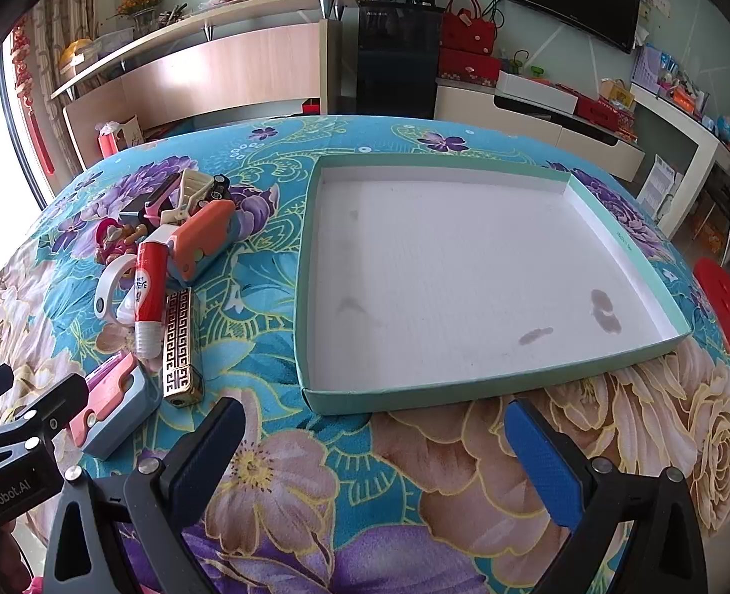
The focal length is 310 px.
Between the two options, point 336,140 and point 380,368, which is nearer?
point 380,368

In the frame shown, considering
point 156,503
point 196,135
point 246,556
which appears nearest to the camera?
point 156,503

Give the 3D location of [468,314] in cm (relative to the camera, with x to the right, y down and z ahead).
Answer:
(6.5, 1.0, 18.5)

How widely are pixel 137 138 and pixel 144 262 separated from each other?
1499mm

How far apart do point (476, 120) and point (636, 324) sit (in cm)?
129.2

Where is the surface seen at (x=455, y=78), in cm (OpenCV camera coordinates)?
(41.6, -104.1, 114.0)

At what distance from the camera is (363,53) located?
36.79 inches

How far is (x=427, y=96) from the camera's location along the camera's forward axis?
1072 mm

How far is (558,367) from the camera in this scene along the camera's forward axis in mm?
128

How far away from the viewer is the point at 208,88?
112.0cm

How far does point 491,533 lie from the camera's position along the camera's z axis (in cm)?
10.3

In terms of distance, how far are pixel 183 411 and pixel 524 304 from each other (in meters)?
0.226

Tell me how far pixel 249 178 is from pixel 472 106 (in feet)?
3.975

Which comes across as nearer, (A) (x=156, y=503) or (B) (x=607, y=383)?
(A) (x=156, y=503)

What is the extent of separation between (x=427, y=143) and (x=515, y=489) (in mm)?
377

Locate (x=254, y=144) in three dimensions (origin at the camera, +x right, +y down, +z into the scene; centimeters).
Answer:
(-14.8, -20.4, 35.4)

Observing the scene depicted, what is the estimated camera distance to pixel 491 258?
21.9cm

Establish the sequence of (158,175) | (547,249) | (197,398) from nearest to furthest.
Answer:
(197,398) < (547,249) < (158,175)

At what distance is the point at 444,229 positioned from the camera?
24.0 centimetres

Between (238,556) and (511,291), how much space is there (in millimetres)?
229

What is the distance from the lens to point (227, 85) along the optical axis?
3.708 ft

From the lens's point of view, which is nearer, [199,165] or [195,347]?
[195,347]

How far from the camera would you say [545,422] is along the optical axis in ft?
0.273
